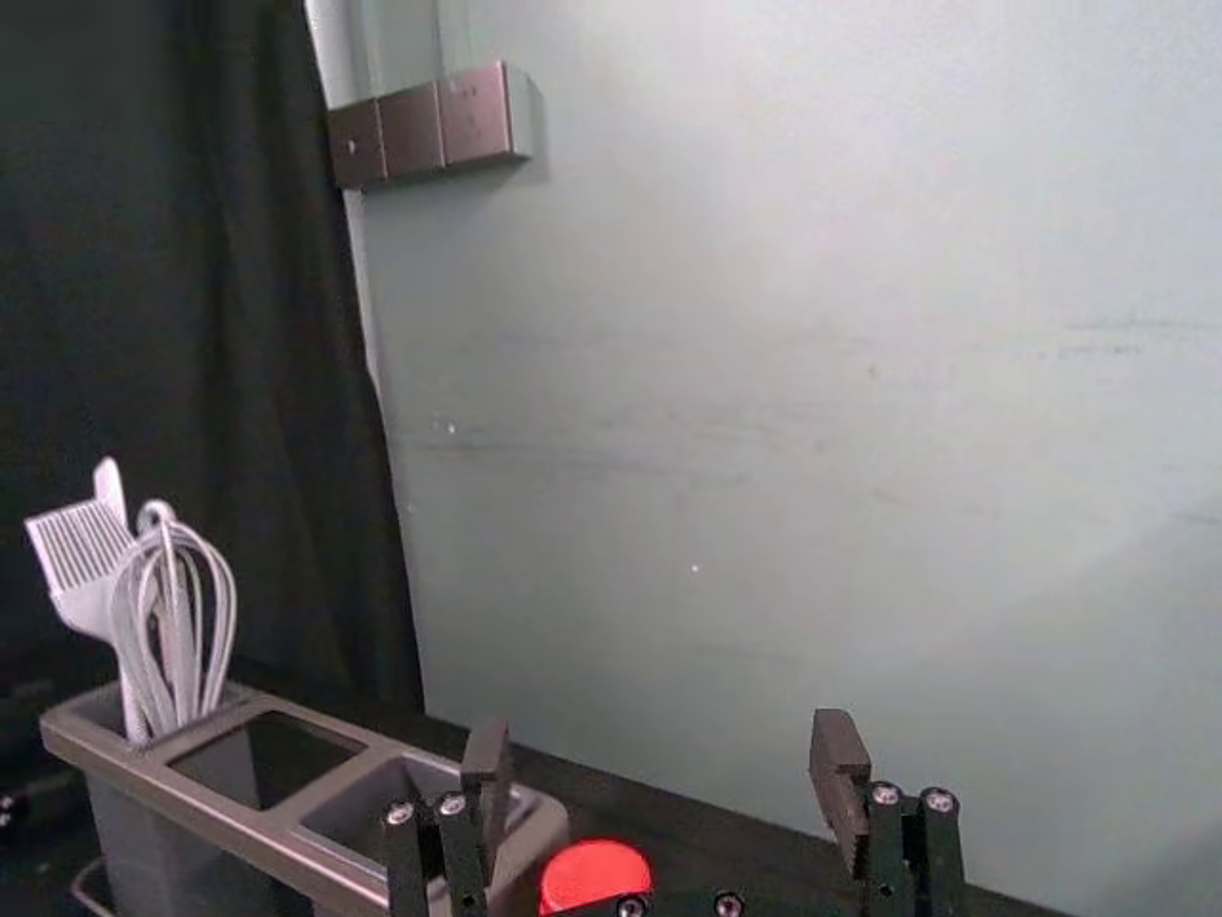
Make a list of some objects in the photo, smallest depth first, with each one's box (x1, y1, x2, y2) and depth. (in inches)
gray utensil holder: [42, 684, 567, 917]; 9.8 in
white whisk: [109, 501, 237, 736]; 12.3 in
brown wall switch: [330, 61, 537, 189]; 29.3 in
black curtain: [0, 0, 422, 707]; 32.0 in

